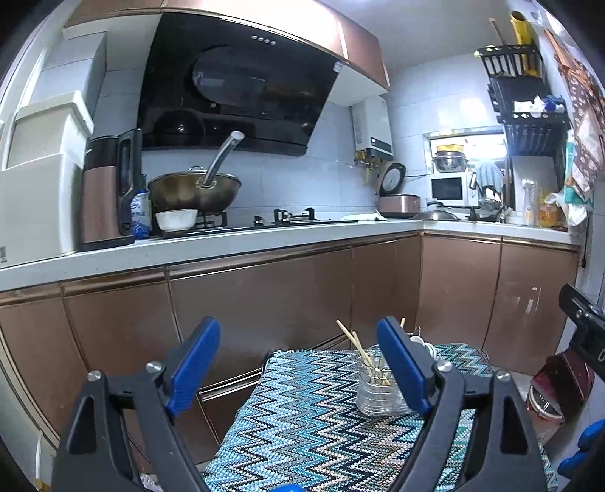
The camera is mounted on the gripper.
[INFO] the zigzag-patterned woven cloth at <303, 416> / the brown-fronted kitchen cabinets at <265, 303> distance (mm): 299
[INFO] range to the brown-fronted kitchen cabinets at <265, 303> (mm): 584
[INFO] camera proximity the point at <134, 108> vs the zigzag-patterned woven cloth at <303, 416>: zigzag-patterned woven cloth at <303, 416>
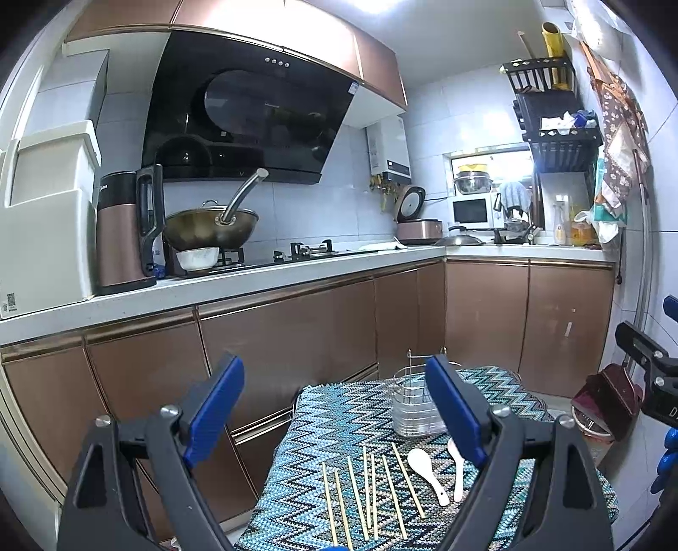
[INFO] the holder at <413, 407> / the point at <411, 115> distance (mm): 2140
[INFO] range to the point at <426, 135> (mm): 1707
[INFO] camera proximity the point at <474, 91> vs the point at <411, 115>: point at <474, 91>
